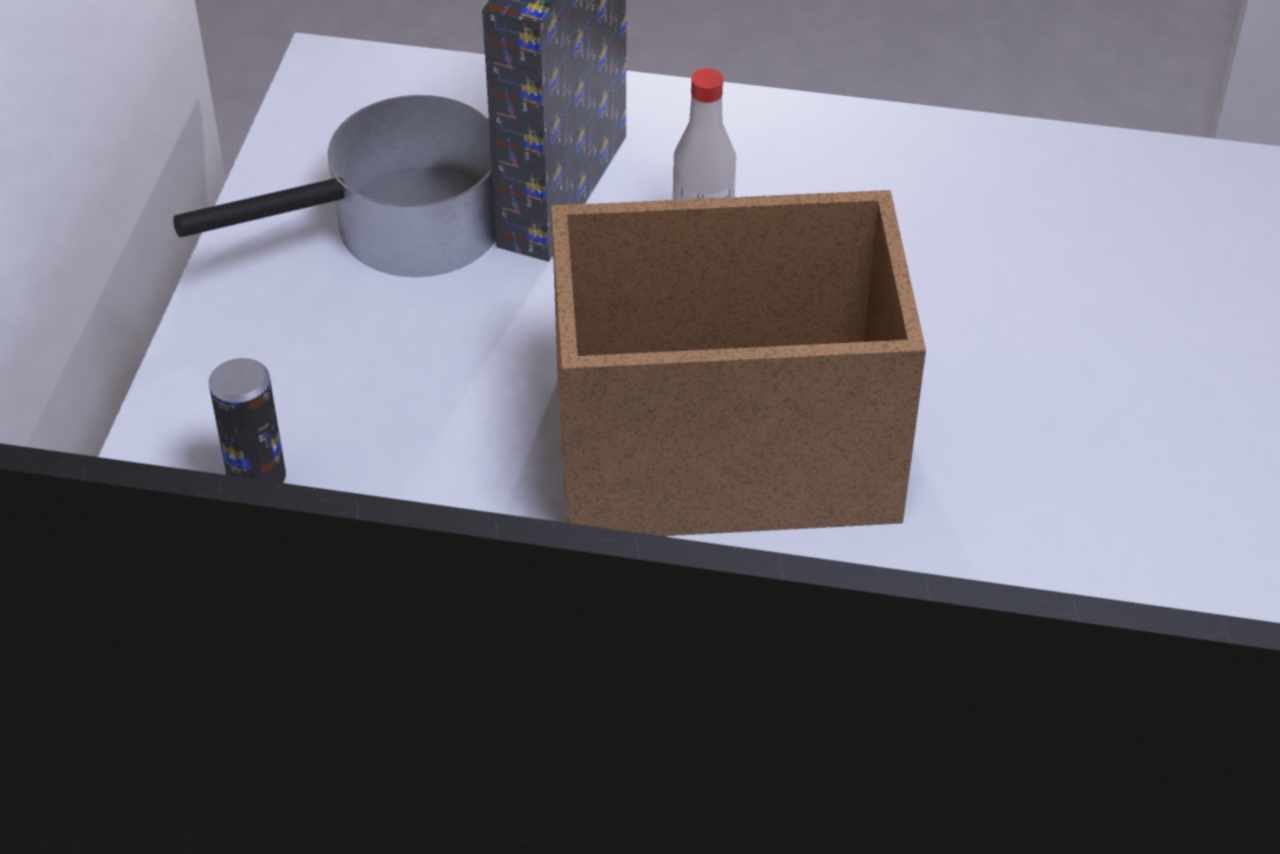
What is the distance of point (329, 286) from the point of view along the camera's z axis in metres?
2.236

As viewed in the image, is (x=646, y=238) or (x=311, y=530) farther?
(x=646, y=238)

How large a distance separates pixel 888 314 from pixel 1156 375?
33.5 centimetres

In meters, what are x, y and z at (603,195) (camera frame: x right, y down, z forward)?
(-0.037, -0.238, 2.328)

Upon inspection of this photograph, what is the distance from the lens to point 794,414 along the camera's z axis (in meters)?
1.913

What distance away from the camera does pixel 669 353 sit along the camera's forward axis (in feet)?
6.116

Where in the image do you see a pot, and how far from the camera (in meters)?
(398, 171), 2.347 meters

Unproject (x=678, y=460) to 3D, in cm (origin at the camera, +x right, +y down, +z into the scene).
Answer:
(3.3, 2.9, 194.5)

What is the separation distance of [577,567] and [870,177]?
1097 mm

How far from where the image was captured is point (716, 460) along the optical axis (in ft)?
6.393

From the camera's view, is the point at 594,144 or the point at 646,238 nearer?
the point at 646,238

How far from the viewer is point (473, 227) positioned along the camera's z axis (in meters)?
2.227

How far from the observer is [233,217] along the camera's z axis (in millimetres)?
2142

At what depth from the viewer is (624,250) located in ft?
6.613

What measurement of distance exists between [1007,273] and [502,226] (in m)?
0.503

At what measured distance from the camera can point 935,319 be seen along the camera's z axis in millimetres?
2206

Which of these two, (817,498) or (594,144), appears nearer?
(817,498)

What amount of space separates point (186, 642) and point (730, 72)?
2.454m
